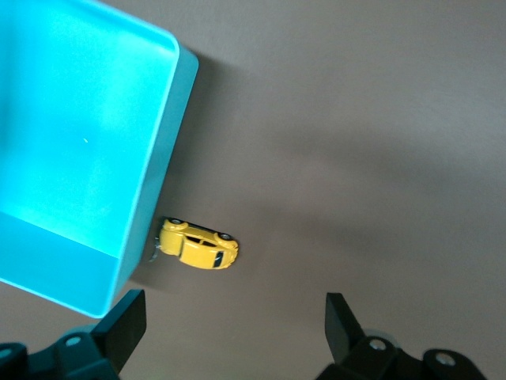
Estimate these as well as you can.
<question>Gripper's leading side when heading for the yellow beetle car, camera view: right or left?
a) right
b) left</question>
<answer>b</answer>
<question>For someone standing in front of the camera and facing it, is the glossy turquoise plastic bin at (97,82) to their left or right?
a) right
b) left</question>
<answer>a</answer>
